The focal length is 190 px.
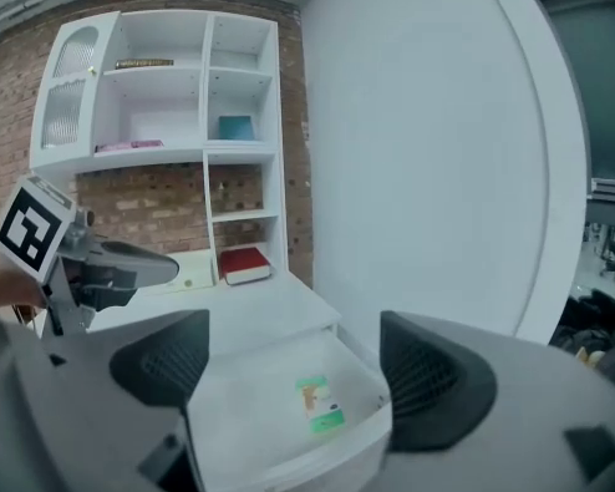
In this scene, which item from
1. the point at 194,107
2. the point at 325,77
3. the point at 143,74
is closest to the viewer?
the point at 143,74

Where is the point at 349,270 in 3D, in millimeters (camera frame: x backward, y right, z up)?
(-973, 215, -130)

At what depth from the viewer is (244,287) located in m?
0.669

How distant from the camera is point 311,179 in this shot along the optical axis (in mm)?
1129

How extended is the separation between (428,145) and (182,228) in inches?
43.48

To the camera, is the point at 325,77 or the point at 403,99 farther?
the point at 325,77

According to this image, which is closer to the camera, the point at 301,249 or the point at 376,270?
the point at 376,270

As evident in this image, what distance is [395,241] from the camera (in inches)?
27.41

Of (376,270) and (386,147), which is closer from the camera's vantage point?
(386,147)

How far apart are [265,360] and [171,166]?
3.049ft

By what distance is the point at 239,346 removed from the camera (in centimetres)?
39.6

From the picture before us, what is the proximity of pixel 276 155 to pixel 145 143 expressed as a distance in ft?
1.638

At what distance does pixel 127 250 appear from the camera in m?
0.167

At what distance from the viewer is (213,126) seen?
727mm

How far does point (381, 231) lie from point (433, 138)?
390 millimetres

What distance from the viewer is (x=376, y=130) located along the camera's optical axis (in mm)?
648

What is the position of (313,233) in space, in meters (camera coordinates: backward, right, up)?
(-1.225, 0.038, 0.080)

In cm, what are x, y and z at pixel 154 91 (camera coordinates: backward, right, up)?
(-49.2, -65.2, 65.5)

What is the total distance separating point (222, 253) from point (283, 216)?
367mm

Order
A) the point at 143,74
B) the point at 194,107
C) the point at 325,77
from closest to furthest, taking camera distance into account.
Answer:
the point at 143,74
the point at 194,107
the point at 325,77

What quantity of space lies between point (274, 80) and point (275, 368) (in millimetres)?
1028

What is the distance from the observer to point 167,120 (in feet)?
2.016

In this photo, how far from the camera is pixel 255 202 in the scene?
3.257 feet
